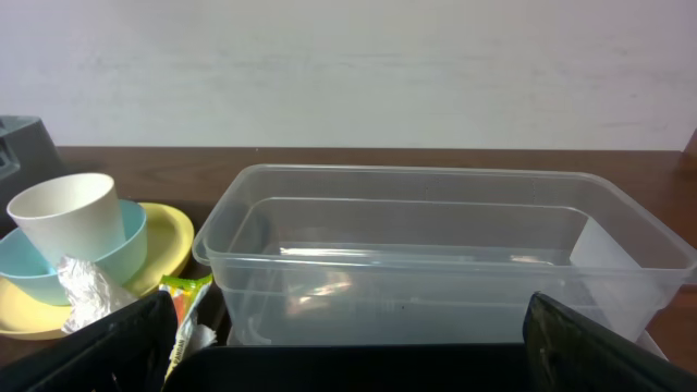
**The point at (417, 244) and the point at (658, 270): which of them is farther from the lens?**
the point at (417, 244)

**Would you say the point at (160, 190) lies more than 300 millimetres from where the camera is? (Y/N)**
Y

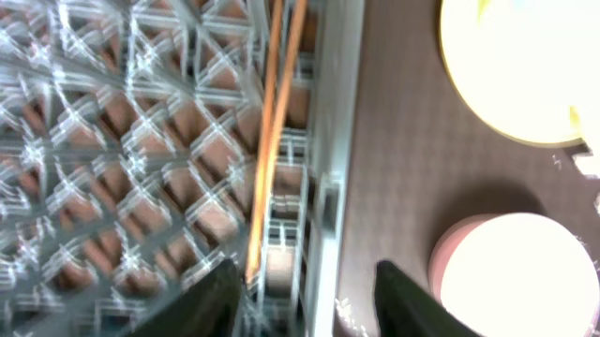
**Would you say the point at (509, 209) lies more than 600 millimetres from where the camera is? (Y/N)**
N

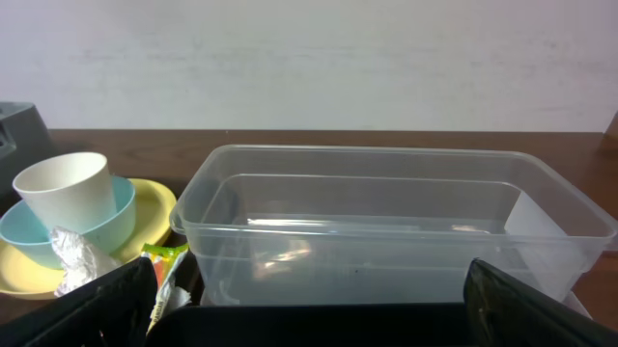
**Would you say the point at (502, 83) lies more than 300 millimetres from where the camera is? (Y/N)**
Y

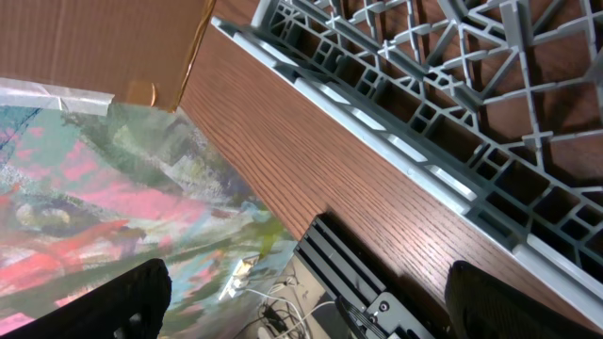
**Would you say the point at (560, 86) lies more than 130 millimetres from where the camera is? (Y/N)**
Y

